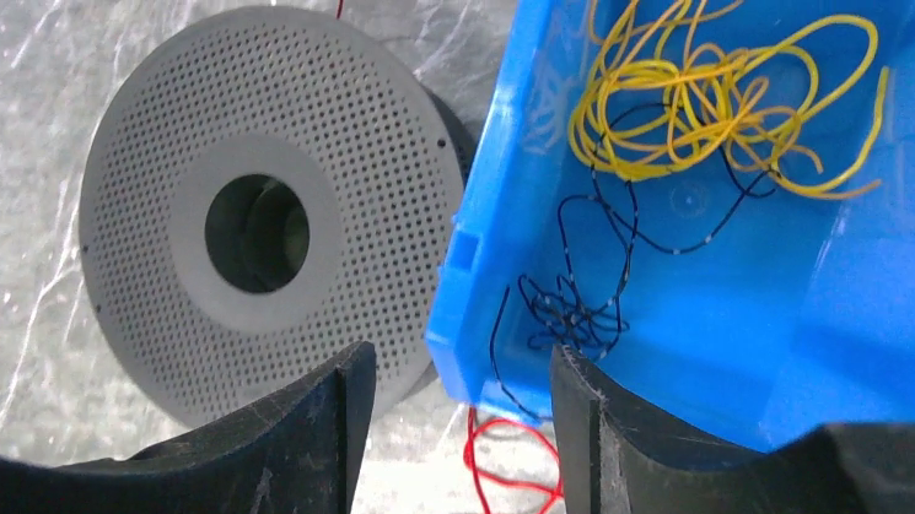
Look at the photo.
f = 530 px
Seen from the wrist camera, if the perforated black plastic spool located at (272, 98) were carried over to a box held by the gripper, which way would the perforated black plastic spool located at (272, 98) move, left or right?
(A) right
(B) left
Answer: A
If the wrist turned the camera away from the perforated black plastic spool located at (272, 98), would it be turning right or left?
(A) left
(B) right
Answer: B
